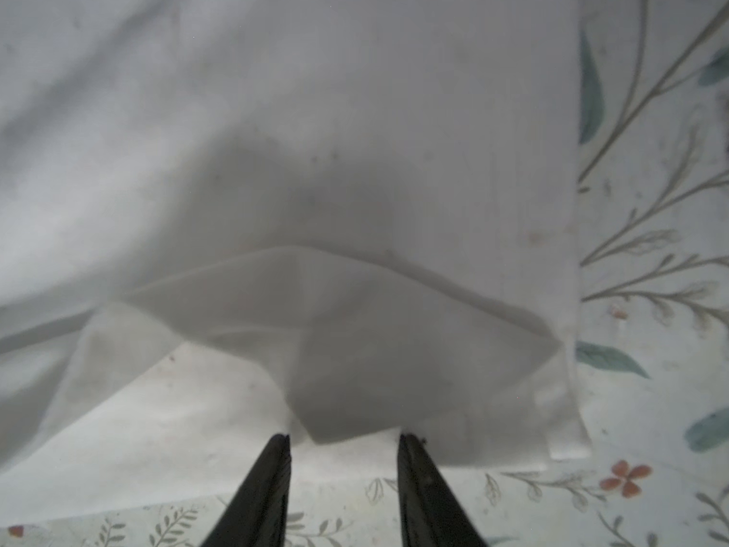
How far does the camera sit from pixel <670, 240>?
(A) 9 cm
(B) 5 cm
(A)
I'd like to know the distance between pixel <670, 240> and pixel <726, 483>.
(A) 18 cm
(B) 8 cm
(B)
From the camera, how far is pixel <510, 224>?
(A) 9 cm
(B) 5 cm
(A)
